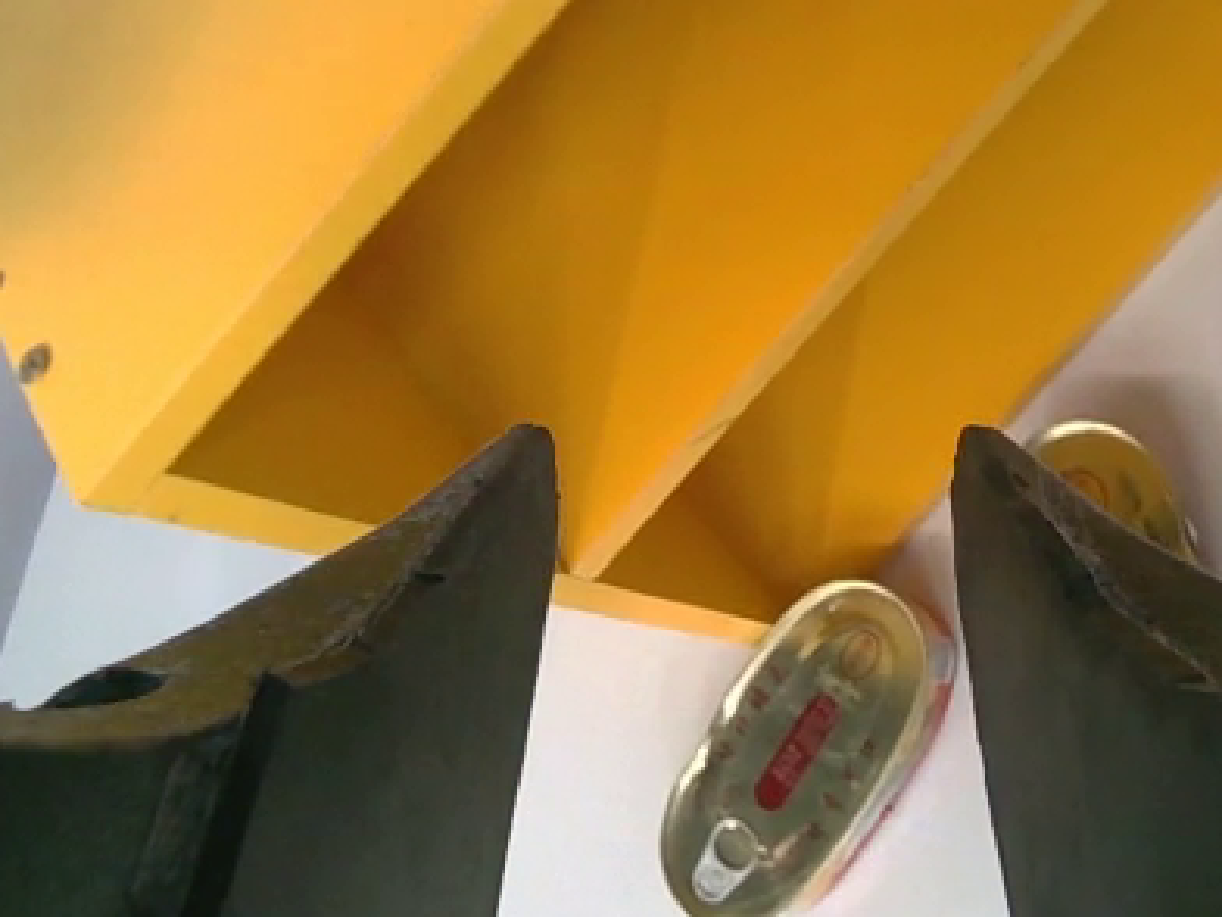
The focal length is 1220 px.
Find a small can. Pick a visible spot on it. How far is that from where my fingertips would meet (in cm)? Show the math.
Where the fingertips would meet: pixel (749, 449), depth ≈ 14.9 cm
Small can: pixel (821, 734), depth ≈ 47.3 cm
Forward = object depth - fingertip depth = 47.3 - 14.9 = 32.4 cm
Right of the fingertips ≈ 2.4 cm
Down from the fingertips ≈ 14.8 cm
Straight-line distance = √(forward² + right² + down²) = √(32.4² + 2.4² + 14.8²) = 35.7 cm
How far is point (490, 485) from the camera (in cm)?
11.9
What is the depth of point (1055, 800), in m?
0.10
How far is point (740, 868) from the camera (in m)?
0.47
